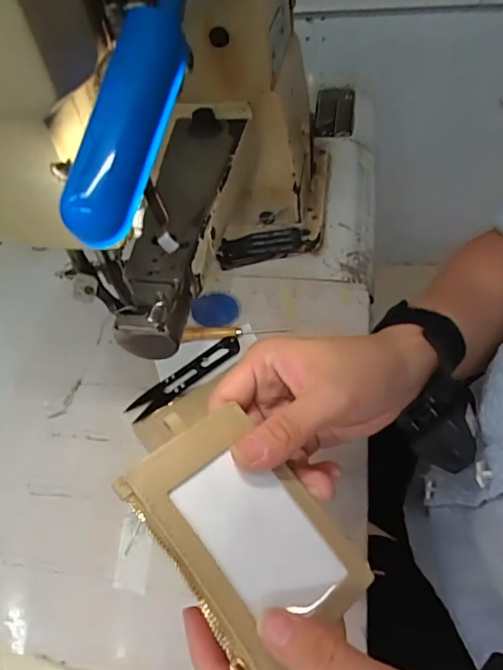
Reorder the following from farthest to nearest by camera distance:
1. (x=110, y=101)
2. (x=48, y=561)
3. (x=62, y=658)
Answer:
(x=48, y=561)
(x=62, y=658)
(x=110, y=101)

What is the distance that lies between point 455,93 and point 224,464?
135.8 centimetres

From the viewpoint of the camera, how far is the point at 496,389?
0.310 meters

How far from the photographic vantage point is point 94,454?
0.405m

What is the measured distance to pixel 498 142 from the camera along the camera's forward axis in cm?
143.7

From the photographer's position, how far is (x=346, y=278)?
0.519 metres

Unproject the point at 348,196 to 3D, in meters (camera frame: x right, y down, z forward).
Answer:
(0.123, -0.175, 0.617)

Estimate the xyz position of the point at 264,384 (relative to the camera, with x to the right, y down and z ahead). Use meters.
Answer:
(0.007, 0.027, 0.270)

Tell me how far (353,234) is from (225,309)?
0.185m

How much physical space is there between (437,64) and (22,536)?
1287 millimetres

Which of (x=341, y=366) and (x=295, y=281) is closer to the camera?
(x=341, y=366)

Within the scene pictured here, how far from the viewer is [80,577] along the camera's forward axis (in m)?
0.349

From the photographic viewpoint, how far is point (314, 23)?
43.57 inches

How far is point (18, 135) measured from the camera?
0.550ft

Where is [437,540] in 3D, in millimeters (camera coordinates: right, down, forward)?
(146, 161, 384)

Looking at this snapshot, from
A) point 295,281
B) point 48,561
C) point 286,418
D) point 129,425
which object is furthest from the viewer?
point 295,281

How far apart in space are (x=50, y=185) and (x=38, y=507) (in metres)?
0.286

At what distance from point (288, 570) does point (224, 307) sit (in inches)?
12.18

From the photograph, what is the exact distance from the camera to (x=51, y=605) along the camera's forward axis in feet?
1.113

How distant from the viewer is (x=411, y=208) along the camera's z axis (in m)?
1.520

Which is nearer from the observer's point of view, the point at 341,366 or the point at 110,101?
the point at 110,101

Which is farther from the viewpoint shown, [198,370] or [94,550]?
[198,370]

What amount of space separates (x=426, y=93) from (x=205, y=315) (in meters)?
1.068
